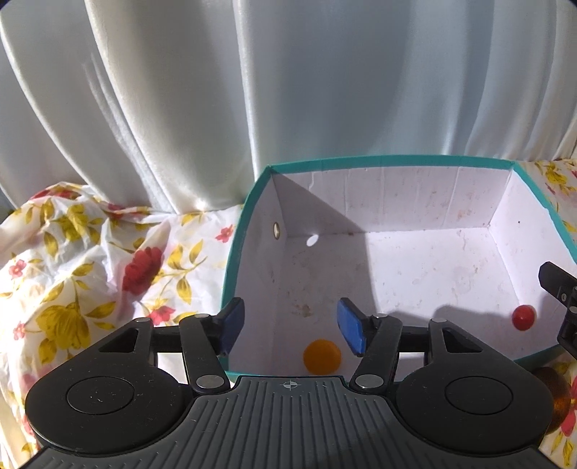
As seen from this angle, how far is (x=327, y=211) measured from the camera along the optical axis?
30.4 centimetres

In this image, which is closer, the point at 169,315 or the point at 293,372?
the point at 293,372

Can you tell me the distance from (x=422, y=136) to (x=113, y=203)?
508 millimetres

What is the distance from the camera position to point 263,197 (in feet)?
0.850

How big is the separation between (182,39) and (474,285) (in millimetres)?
420

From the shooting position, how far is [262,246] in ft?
0.839

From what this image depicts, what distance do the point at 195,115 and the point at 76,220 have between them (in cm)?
25.2

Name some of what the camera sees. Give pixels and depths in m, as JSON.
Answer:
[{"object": "flowered cloth", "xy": [90, 260], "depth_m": 0.300}, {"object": "orange fruit", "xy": [322, 355], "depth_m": 0.233}, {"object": "pale curtain", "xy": [289, 90], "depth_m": 0.277}, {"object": "teal-rimmed cardboard box", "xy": [249, 202], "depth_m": 0.234}]

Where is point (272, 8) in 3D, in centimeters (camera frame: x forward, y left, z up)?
(19.8, 1.6, 23.1)

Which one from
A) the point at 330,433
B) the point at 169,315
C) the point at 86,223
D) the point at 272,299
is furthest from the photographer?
the point at 86,223

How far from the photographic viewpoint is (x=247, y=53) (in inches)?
9.02

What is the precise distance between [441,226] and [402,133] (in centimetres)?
14.7

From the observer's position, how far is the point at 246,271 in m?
0.212

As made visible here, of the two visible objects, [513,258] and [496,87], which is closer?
[513,258]

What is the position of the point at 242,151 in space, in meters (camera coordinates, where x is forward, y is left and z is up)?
(0.340, 0.061, 0.114)

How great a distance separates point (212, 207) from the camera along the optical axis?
399mm

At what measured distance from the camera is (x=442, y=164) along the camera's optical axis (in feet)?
0.791

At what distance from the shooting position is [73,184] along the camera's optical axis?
1.175 feet
